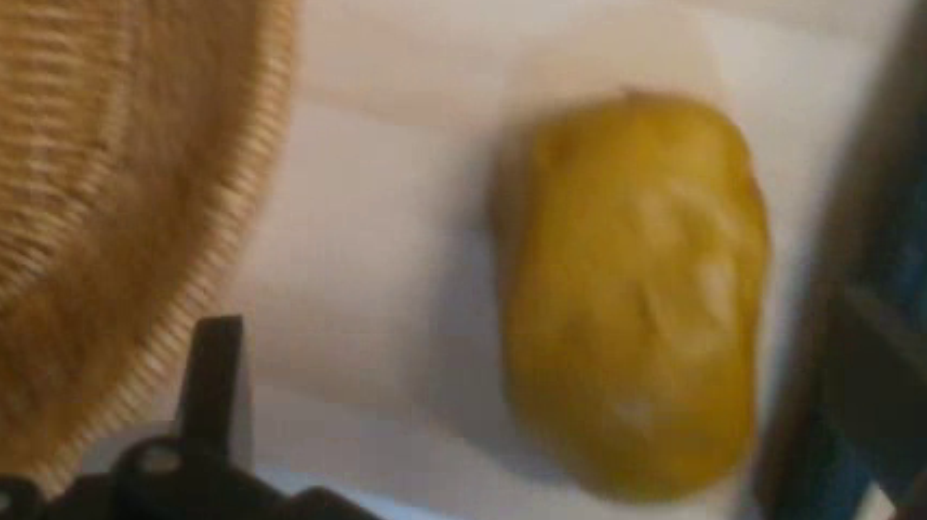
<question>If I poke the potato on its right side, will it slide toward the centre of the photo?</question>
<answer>yes</answer>
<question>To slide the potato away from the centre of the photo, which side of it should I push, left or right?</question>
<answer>left</answer>
